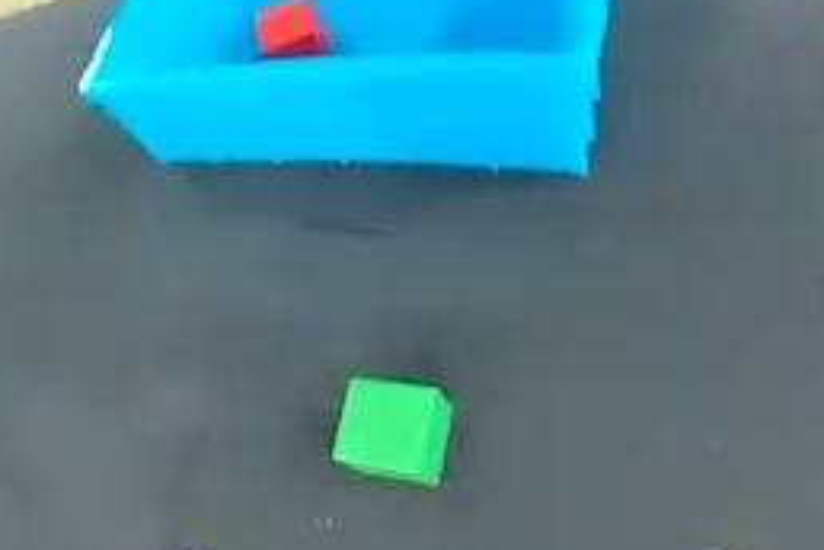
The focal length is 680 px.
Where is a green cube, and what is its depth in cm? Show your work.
Location: (391, 426)
Edges: (385, 478), (402, 384)
Span in the image = √((402 - 385)² + (478 - 384)²) = 96 px
True span ≈ 3.1 cm
Depth = focal length × true span / span in the image = 680 × 3.1 / 96 = 22.0 cm
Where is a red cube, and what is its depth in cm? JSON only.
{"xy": [285, 30], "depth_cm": 28.4}
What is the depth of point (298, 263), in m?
0.275
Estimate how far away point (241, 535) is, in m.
0.240
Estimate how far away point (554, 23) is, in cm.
29.3
